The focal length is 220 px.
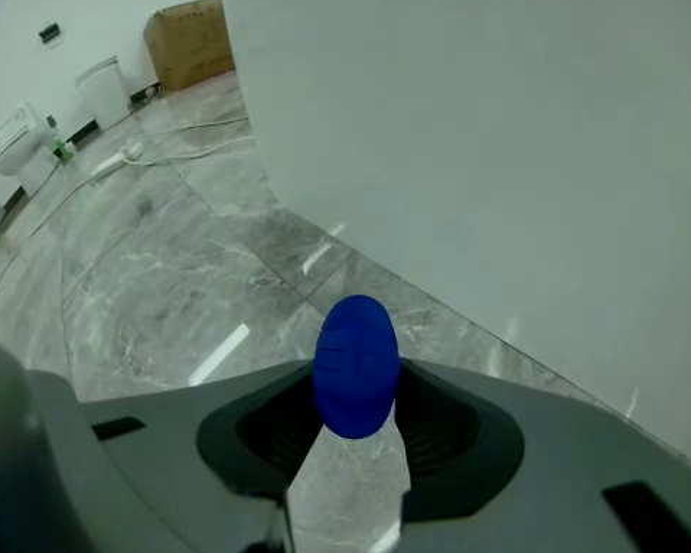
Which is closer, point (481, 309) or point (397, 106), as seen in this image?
point (397, 106)

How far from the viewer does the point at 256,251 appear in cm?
31.7

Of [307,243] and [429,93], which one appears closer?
[429,93]

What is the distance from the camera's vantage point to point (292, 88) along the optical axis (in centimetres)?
16.9

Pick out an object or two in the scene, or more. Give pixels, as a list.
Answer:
- bathtub [553,106]
- bottle [357,368]

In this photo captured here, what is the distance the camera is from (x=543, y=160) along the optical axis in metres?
0.090

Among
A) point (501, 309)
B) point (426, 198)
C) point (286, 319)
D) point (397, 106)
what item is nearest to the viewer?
point (397, 106)

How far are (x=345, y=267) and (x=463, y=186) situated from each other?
189mm

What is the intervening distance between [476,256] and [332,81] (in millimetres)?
199

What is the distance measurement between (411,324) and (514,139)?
0.710 feet

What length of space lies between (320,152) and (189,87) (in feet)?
6.357

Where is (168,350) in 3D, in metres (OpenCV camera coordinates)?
(-0.238, 0.102, 0.247)

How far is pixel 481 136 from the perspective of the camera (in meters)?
0.106

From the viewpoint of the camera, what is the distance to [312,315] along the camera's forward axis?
268 millimetres

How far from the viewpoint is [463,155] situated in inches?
4.85

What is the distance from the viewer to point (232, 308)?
0.901ft

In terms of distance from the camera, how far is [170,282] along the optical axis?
29.7 cm

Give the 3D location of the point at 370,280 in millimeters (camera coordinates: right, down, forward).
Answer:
(32, 6, 287)
